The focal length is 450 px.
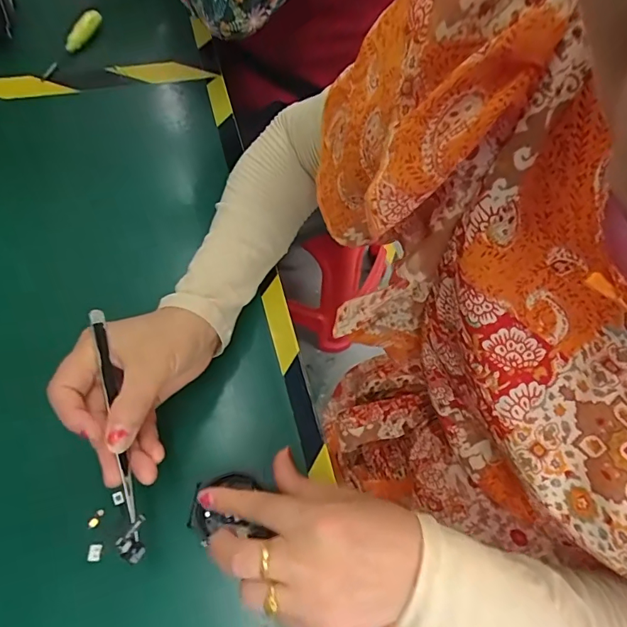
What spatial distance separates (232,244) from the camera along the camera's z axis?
0.342m

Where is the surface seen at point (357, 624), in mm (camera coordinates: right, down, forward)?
(23, 165, 240)

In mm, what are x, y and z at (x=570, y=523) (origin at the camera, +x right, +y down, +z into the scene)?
(137, 113, 244)

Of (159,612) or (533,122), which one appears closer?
(533,122)

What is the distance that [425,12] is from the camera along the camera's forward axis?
0.205 meters

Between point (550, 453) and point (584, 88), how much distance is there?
0.180 metres

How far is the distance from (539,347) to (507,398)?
32 mm

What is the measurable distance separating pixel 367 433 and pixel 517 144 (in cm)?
32.3

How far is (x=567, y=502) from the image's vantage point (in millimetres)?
245

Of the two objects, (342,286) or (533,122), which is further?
(342,286)

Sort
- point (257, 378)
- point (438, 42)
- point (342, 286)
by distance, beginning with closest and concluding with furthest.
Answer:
point (438, 42) → point (257, 378) → point (342, 286)

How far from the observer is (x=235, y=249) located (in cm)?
34.2

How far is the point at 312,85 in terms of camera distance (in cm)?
60.0

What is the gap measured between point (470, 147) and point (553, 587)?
0.245 meters

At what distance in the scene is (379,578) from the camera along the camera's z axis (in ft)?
0.794

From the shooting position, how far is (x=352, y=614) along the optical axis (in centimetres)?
23.8

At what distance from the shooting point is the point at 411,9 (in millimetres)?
212

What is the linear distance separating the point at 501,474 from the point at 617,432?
0.416 ft

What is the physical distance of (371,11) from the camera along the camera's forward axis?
562 millimetres

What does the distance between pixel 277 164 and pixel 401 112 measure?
6.43 inches

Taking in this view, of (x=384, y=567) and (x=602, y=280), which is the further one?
(x=384, y=567)

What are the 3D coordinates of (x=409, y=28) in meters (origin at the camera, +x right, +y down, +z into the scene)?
(0.046, -0.135, 0.215)

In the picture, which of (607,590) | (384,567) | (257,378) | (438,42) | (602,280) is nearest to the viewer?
(602,280)
